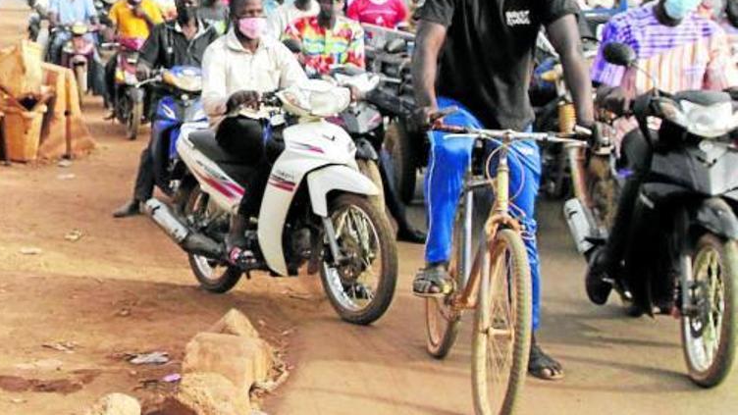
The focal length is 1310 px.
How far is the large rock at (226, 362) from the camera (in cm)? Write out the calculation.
Opposite edges: (184, 350), (270, 369)
Physical size ≈ 36.0 cm
Size in the image = √((270 - 184)² + (369 - 350)²) = 88 px
Distance = focal length · physical size / size in the image = 1310 · 36.0 / 88 = 535.9 cm
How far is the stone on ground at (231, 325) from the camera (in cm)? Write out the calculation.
Opposite edges: (208, 330), (260, 338)
Physical size ≈ 23.6 cm
Size in the image = √((260 - 208)² + (338 - 330)²) = 53 px
Distance = focal length · physical size / size in the image = 1310 · 23.6 / 53 = 583.3 cm
